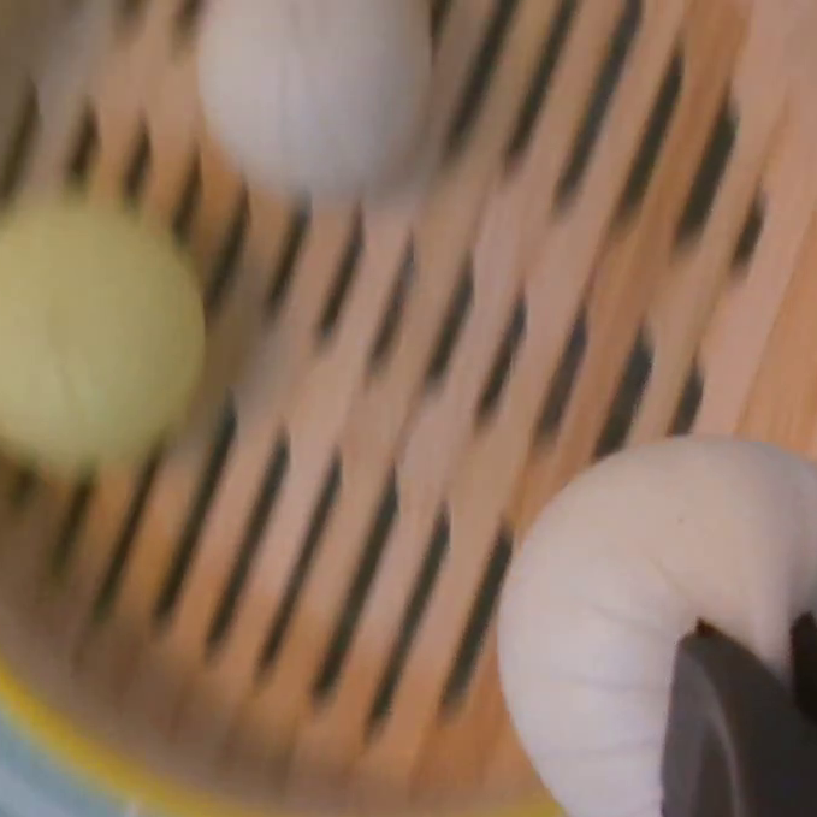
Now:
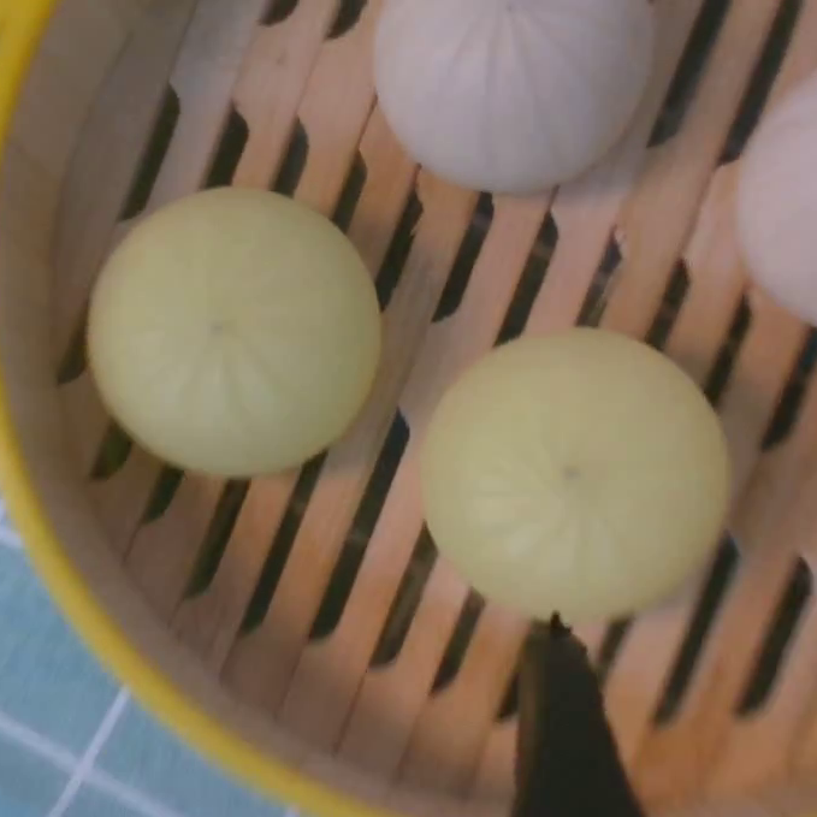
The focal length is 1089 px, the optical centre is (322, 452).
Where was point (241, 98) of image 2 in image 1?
[93, 97]
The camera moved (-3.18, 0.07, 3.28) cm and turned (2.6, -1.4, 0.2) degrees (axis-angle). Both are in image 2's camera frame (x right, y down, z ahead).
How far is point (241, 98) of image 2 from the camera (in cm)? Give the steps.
Match in image 1: (93, 97)
Lens distortion: small
With the camera's turn undone = (93, 97) rotated by (-2.6, 1.4, -0.2) degrees = (122, 153)
Parallax in x = 122 − 241 = -119 px
Pixels from centre = 122 − 322 = -200 px
Depth = (focal length × move right − pixels from centre × move ahead) / parallax = (1089 × (-3.18) − (-200) × 3.28) / (-119) = (-3463.02 − (-656)) / (-119) = -2807.02 / (-119) = 23.6 cm
